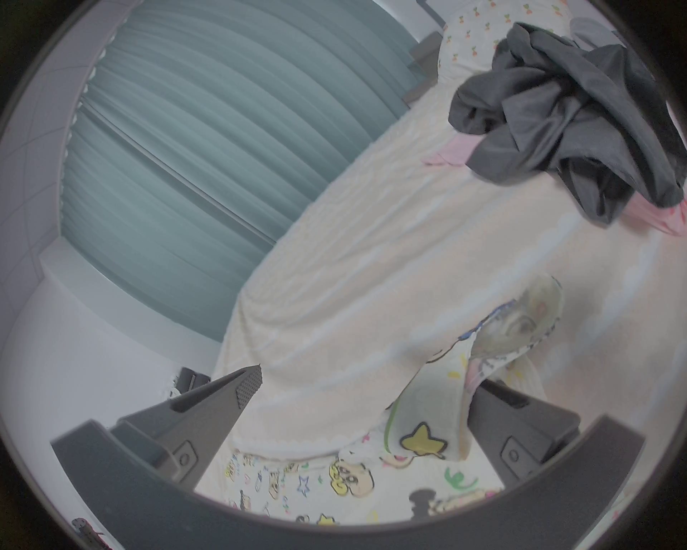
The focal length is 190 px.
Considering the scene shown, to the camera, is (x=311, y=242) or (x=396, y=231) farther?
(x=311, y=242)

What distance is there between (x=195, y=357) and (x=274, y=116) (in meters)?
2.38

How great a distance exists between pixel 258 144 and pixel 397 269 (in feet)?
3.89

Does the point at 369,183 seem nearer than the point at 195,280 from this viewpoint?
Yes

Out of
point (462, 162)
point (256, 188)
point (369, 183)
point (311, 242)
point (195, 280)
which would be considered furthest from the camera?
point (195, 280)

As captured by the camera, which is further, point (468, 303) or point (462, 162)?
point (462, 162)

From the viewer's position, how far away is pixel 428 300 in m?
0.17

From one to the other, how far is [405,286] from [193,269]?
1769mm

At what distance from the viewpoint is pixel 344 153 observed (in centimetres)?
102.1

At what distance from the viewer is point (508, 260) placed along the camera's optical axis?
12.7 centimetres

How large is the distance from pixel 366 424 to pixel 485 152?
1.038 feet

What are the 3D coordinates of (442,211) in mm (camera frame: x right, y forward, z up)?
(130, 217, 83)

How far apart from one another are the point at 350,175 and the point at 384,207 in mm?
429

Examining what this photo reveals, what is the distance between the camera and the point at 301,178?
1.08m

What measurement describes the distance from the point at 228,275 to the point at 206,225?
0.47m

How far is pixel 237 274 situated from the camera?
1.45 metres

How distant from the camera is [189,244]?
3.907ft

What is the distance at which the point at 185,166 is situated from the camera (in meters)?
0.86

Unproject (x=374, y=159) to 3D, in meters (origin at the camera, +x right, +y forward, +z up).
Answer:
(0.106, 0.562, 0.393)

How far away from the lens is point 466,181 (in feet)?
0.68

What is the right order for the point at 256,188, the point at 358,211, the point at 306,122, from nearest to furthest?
the point at 358,211 → the point at 306,122 → the point at 256,188

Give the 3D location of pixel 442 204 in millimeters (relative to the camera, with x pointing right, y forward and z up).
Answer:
(135, 223, 95)

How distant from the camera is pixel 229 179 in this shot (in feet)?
3.28
